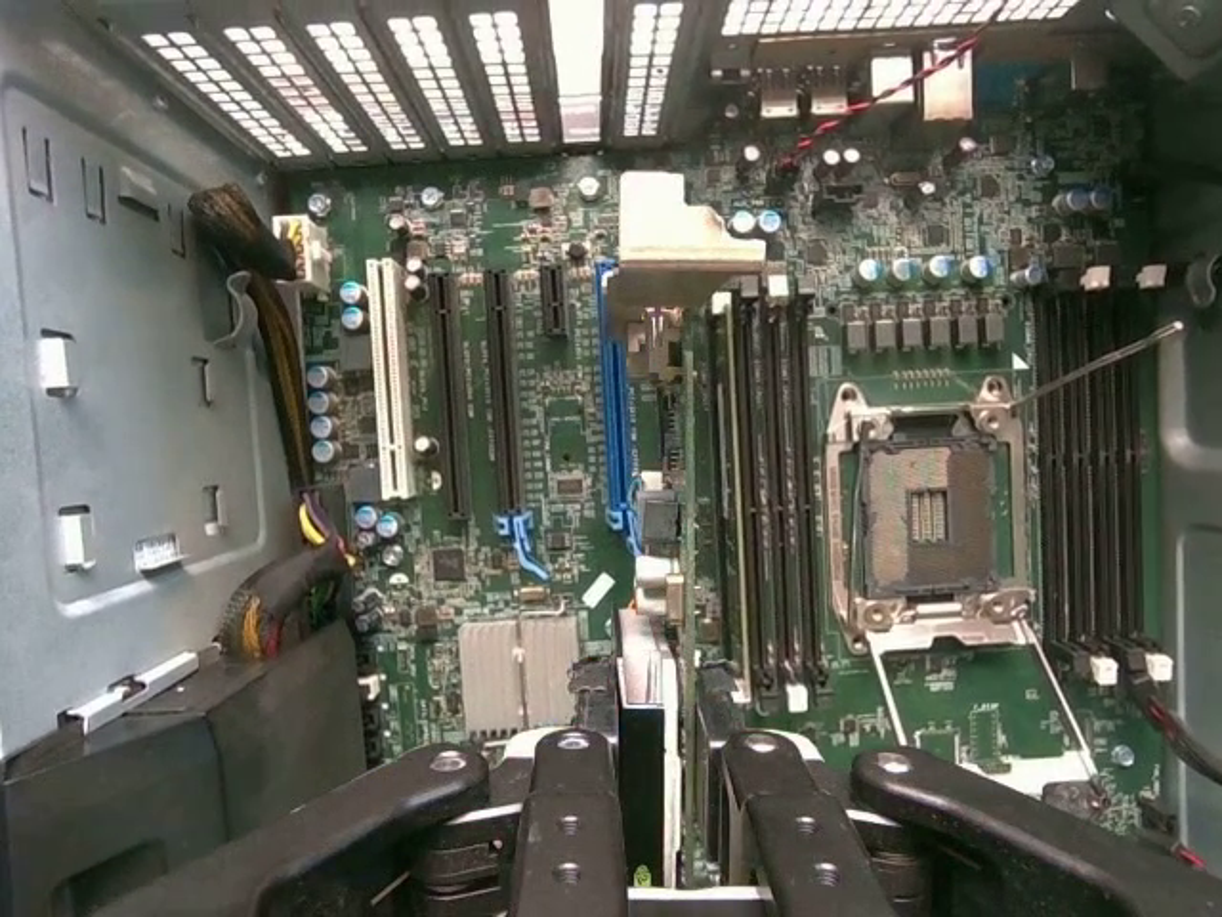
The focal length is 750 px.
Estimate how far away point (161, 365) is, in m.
0.201
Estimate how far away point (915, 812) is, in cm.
9.3
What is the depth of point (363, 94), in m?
0.221
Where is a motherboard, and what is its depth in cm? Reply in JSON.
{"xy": [867, 482], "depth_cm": 28.2}
